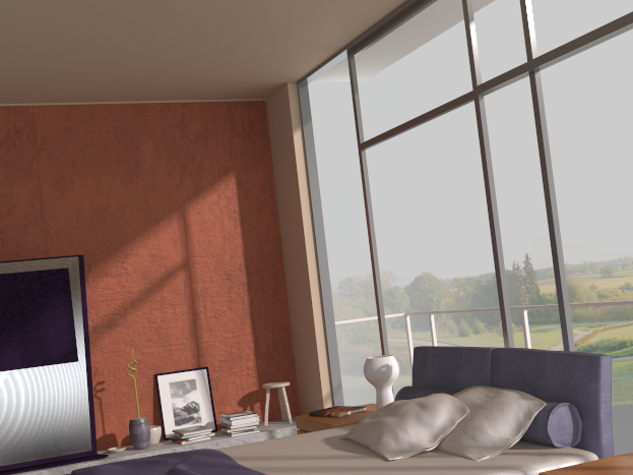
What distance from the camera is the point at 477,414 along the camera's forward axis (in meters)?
4.01

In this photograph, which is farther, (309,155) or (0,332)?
(309,155)

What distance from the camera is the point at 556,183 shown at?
76.9ft

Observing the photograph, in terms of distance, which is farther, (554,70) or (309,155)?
(554,70)

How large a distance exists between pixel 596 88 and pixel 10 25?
20.0 metres

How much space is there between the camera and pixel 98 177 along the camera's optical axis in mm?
7621

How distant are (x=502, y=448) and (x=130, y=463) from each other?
190 centimetres

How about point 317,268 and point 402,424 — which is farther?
point 317,268

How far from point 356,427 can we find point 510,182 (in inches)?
790

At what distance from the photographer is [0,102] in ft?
24.1

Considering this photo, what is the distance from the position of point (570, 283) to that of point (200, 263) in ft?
56.4

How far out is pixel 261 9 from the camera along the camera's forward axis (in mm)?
5730

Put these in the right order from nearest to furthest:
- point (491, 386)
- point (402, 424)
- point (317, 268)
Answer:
1. point (402, 424)
2. point (491, 386)
3. point (317, 268)

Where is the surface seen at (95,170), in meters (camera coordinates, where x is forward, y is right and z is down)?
(7.62, -1.86, -0.56)

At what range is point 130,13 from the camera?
5539 millimetres

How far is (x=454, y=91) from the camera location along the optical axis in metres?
24.3

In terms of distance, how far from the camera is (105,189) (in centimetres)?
763

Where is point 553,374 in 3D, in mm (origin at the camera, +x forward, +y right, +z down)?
(4042, 1070, 620)

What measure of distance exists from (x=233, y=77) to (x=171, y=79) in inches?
19.8

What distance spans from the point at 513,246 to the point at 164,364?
17333 mm

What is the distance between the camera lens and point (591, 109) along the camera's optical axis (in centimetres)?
2322

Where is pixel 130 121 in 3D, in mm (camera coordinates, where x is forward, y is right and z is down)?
(7773, -1592, -992)

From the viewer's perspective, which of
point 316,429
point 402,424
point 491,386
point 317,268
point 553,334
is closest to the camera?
point 402,424
